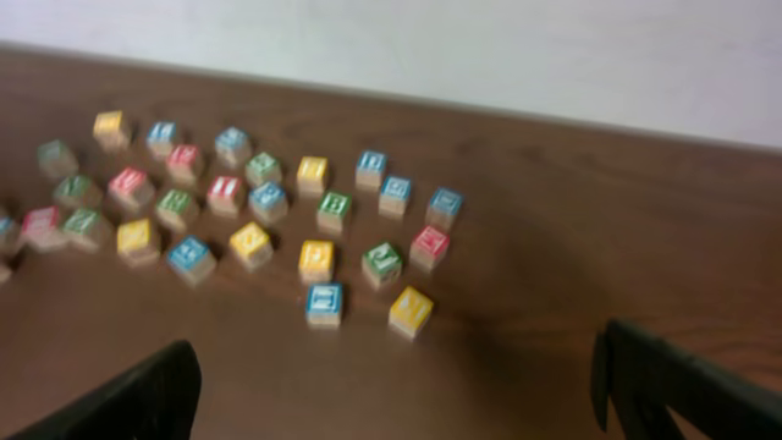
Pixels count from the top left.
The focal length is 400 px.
[request] From the camera's view, to reach the wooden cube located at <251, 243>, which way must the wooden block located at <430, 242> travel horizontally?
[reply] left
[request] Is the gripper opening of 50 mm wide enough to fit around the wooden block located at <430, 242>?
[reply] yep
[request] Fingers open to 20 mm. Is the wooden cube located at <251, 243> too wide for them?
[reply] yep
